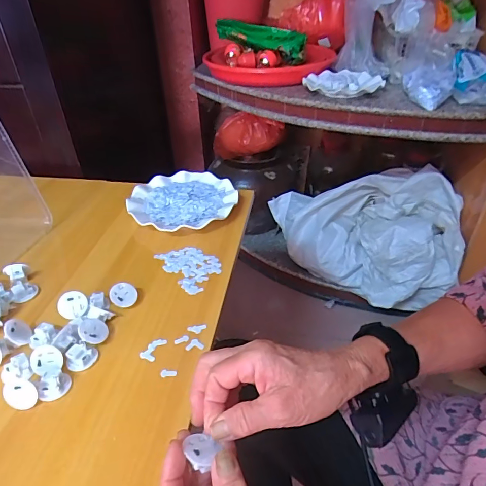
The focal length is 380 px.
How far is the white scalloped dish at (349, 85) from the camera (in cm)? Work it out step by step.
Edge pixels: (302, 84), (385, 84)
True size ≈ 20.0 cm
Apparent size = 385 − 302 = 83 px
Depth = focal length × true size ÷ apparent size = 380 × 20.0 ÷ 83 = 91.6 cm
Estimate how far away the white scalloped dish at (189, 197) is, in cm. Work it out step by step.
Edge pixels: (125, 207), (238, 195)
True size ≈ 19.9 cm
Apparent size = √((238 − 125)² + (207 − 195)²) = 114 px
Depth = focal length × true size ÷ apparent size = 380 × 19.9 ÷ 114 = 66.3 cm
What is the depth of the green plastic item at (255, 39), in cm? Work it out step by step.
Edge pixels: (216, 33), (305, 49)
True size ≈ 24.8 cm
Apparent size = √((305 − 216)² + (49 − 33)²) = 90 px
Depth = focal length × true size ÷ apparent size = 380 × 24.8 ÷ 90 = 104.7 cm
